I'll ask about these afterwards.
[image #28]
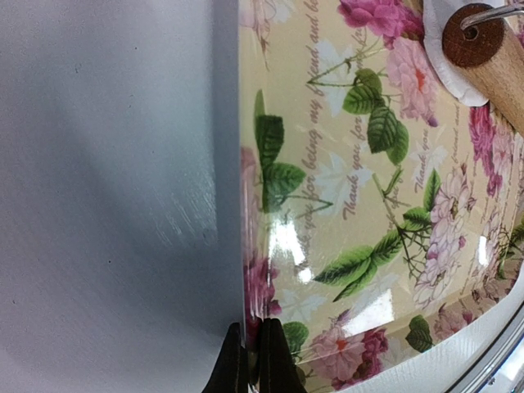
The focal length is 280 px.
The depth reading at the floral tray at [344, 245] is 0.097 m.
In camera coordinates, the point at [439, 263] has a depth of 0.118 m.
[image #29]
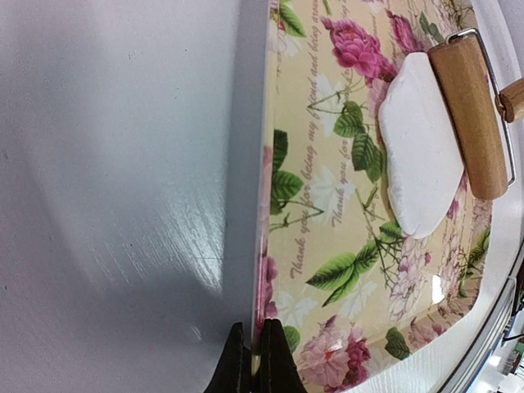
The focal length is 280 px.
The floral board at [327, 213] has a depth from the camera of 0.106 m.
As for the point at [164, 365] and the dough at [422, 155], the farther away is the dough at [422, 155].
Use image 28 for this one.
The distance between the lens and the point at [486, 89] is 0.088 m.
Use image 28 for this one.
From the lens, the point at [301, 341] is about 0.103 m away.
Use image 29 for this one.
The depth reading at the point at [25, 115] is 0.062 m.
